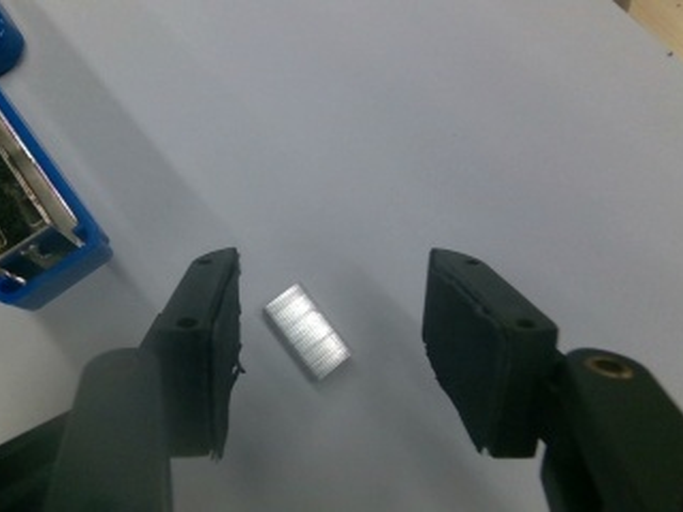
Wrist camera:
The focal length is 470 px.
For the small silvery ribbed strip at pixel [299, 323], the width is 0.5 inches.
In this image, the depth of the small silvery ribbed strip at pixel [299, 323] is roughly 4.9 inches.
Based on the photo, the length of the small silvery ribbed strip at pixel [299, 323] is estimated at 0.9 inches.
